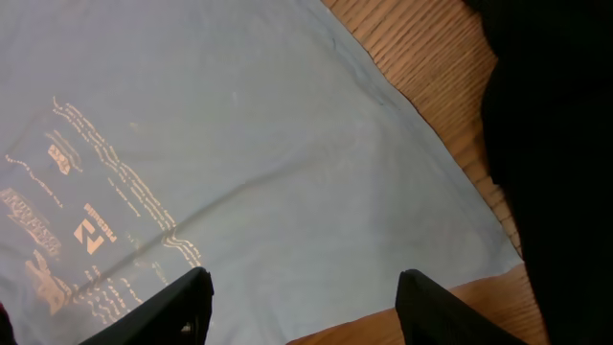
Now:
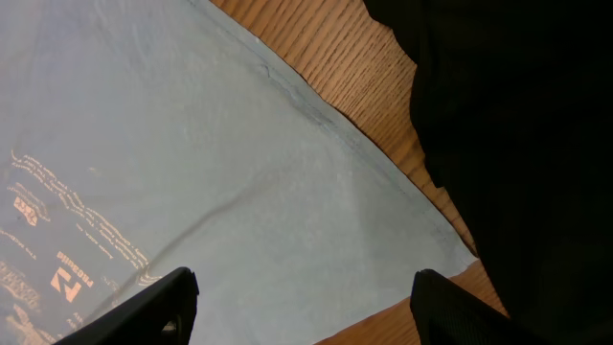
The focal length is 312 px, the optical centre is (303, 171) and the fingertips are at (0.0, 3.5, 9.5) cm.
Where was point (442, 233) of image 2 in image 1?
[490, 232]
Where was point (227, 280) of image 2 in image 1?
[254, 253]
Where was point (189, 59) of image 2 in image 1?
[252, 23]
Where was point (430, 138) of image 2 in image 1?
[495, 133]
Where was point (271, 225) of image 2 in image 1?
[308, 203]
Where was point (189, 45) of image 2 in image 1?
[255, 9]
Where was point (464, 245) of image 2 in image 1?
[511, 247]
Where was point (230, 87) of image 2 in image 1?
[291, 57]
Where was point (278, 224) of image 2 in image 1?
[315, 203]
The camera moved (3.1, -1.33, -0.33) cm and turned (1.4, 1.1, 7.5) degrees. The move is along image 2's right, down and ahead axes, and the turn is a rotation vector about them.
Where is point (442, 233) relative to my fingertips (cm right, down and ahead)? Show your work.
Same point in image 1: (490, 232)
Lens distortion: small
With the camera's turn undone = (490, 232) rotated by (-1.4, -1.1, -7.5) degrees = (489, 215)
Parallax in x = 489 - 442 = 47 px
Pixels from centre = 489 - 303 = 186 px
Depth = (focal length * move right - pixels from centre * move ahead) / parallax = (312 * 3.1 - 186 * (-0.33)) / 47 = (967.2 - (-61.38)) / 47 = 1028.58 / 47 = 21.9 cm
Right of the camera ~ 9.9 cm
Down from the camera ~ 4.4 cm
Offset = (right, down, depth) - fingertips = (9.9, 4.4, 21.9) - (0.0, 3.5, 9.5) = (9.9, 0.9, 12.4) cm
Between the fingers? no
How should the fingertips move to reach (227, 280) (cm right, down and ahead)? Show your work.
Same point in image 1: (254, 253)
Lens distortion: small
With the camera's turn undone = (254, 253) rotated by (-1.4, -1.1, -7.5) degrees = (259, 268)
Parallax in x = 259 - 227 = 32 px
Pixels from centre = 259 - 303 = -44 px
Depth = (focal length * move right - pixels from centre * move ahead) / parallax = (312 * 3.1 - (-44) * (-0.33)) / 32 = (967.2 - 14.52) / 32 = 952.68 / 32 = 29.8 cm
Right of the camera = (x - centre x) * depth / focal length = (227 - 303) * 29.8 / 312 = -7.3 cm
Down from the camera = (y - centre y) * depth / focal length = (280 - 171) * 29.8 / 312 = 10.4 cm
Offset = (right, down, depth) - fingertips = (-7.3, 10.4, 29.8) - (0.0, 3.5, 9.5) = (-7.3, 6.9, 20.3) cm
Between the fingers? no
